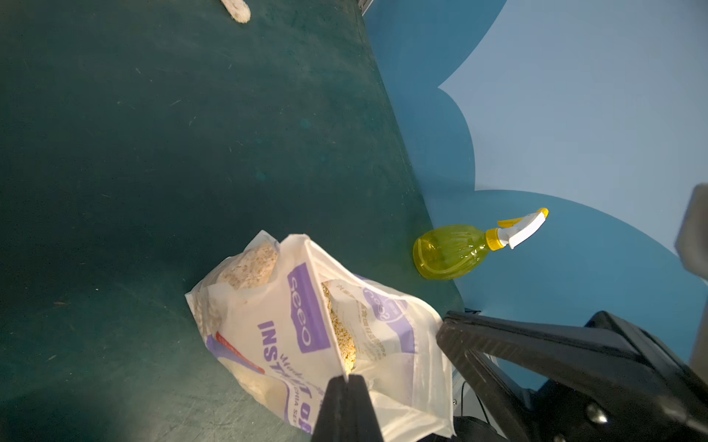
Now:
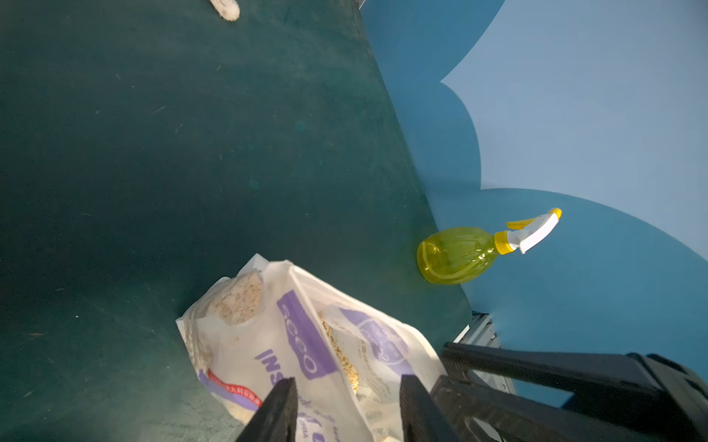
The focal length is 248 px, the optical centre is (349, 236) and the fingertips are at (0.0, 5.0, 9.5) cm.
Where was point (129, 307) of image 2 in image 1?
[144, 283]
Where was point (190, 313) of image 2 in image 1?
[199, 287]
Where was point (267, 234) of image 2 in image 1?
[271, 223]
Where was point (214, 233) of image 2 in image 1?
[222, 219]
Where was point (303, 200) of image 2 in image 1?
[306, 194]
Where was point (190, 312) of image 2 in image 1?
[198, 286]
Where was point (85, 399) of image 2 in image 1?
[103, 366]
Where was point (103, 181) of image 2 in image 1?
[123, 167]
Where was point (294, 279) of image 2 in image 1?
[307, 251]
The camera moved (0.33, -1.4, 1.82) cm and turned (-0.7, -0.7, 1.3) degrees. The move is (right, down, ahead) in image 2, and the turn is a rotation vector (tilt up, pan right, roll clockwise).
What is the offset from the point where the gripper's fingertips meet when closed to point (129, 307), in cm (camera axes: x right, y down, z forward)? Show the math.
Same point in image 1: (144, 283)
Lens distortion: small, but non-square pixels can throw off triangulation
Estimated depth ≈ 20.7 cm
Right of the camera ≈ -18.5 cm
Down from the camera ≈ 5.5 cm
Offset = (right, down, depth) − fingertips = (-18.5, 5.5, 20.7) − (0.0, 5.0, 9.5) = (-18.5, 0.5, 11.2) cm
Is that point where the fingertips would close? no
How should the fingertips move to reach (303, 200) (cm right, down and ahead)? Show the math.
Same point in image 1: (306, 194)
Lens distortion: small
Without the rotation = (306, 194) rotated by (0.7, 0.7, -1.3) degrees = (308, 192)
Disparity in y = 192 − 200 = -8 px, too small to triangulate
Estimated depth ≈ 32.7 cm
Right of the camera ≈ -6.1 cm
Down from the camera ≈ -4.4 cm
Offset = (right, down, depth) − fingertips = (-6.1, -4.4, 32.7) − (0.0, 5.0, 9.5) = (-6.1, -9.4, 23.2) cm
Is that point where the fingertips would close? no
